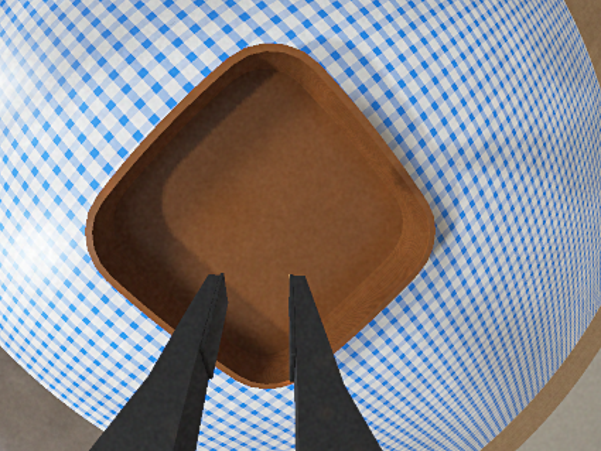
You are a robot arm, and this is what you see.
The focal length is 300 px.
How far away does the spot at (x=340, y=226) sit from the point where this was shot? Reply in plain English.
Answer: The distance from the camera to the spot at (x=340, y=226) is 24.7 cm.
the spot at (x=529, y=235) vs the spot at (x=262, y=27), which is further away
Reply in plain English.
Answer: Of the spot at (x=529, y=235) and the spot at (x=262, y=27), the more distant from the viewpoint is the spot at (x=529, y=235).
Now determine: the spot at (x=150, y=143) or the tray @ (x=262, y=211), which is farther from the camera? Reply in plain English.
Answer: Comparing the spot at (x=150, y=143) with the tray @ (x=262, y=211), the object at greater depth is the tray @ (x=262, y=211).
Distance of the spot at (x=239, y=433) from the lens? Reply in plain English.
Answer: By my estimate, the spot at (x=239, y=433) is 28.4 cm from the camera.
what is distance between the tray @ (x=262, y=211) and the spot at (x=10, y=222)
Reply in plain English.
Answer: A straight line from the tray @ (x=262, y=211) to the spot at (x=10, y=222) would be 23.7 cm long.
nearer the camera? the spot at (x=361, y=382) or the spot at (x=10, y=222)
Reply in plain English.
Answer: In this photo, of the spot at (x=361, y=382) and the spot at (x=10, y=222), the one closer to the camera is the spot at (x=10, y=222).
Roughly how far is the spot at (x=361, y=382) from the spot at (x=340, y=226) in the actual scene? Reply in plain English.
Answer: The vector from the spot at (x=361, y=382) to the spot at (x=340, y=226) has a length of 18.6 cm.
